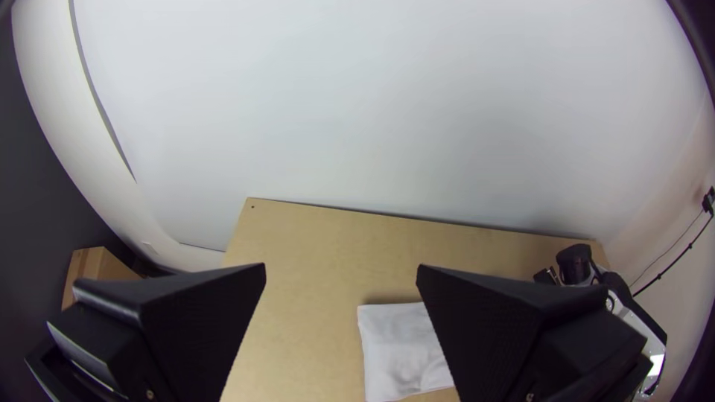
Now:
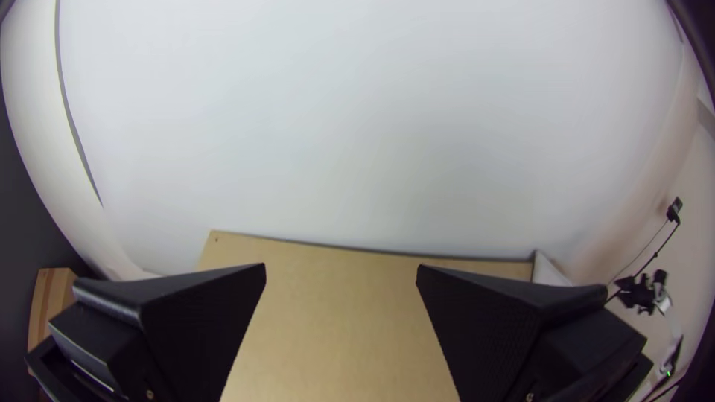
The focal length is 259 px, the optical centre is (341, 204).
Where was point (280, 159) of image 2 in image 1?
[317, 120]
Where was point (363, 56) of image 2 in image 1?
[398, 9]
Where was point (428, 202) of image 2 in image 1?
[473, 166]
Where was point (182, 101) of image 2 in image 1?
[211, 66]
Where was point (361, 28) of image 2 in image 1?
out of view
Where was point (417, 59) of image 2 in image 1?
[455, 13]
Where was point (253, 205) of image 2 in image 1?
[290, 169]
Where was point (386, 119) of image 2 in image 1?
[427, 75]
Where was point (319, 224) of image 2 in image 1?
[360, 189]
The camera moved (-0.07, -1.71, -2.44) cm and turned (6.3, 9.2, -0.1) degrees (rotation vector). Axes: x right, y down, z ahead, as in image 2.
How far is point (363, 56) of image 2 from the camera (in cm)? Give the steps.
In image 1: (398, 9)
Lens distortion: too large to triangulate
Depth ~ 32.0 cm
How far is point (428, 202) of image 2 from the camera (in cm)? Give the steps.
In image 1: (473, 166)
Lens distortion: too large to triangulate
Depth ~ 54.0 cm
